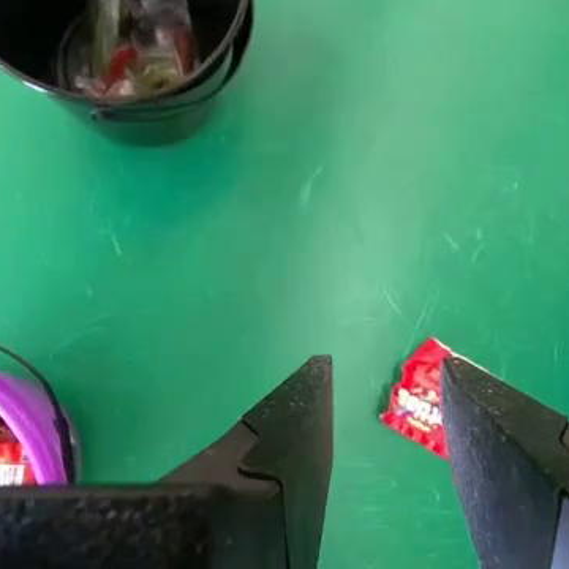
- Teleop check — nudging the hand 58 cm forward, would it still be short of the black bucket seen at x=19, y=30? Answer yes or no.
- No.
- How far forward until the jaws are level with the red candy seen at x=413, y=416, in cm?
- About 22.3 cm.
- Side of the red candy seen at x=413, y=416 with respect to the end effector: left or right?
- Right.
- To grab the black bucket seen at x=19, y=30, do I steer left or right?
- Left.
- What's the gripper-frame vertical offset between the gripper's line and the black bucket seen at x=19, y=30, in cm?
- Up by 9.7 cm.
